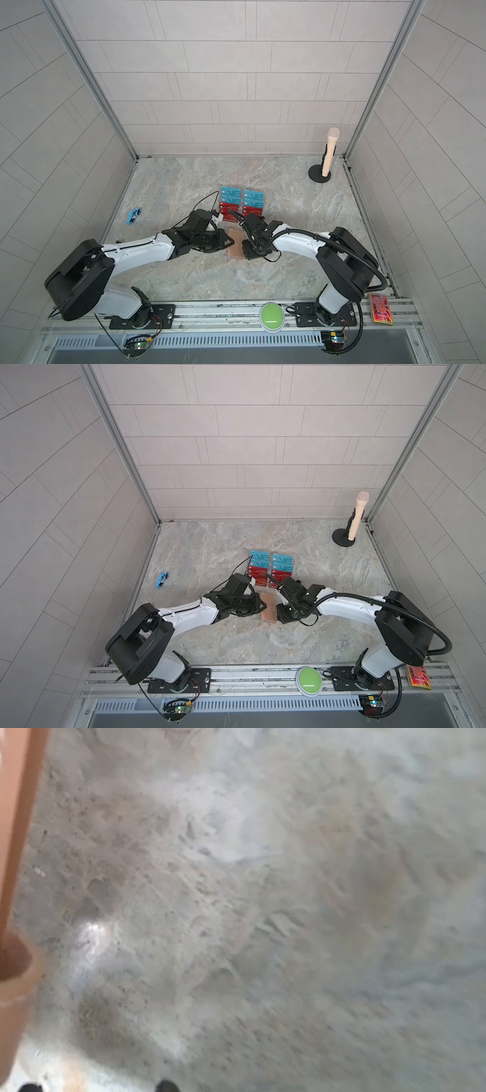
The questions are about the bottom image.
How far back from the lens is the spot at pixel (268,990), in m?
It's 0.102 m away.
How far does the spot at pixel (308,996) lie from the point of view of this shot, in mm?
Estimated at 103 mm.
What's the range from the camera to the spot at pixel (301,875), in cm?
About 9.5 cm.
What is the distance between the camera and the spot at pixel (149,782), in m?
About 0.087 m from the camera.
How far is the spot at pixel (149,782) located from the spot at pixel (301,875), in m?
About 0.035 m, straight-line.
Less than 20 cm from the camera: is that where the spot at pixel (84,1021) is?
Yes.
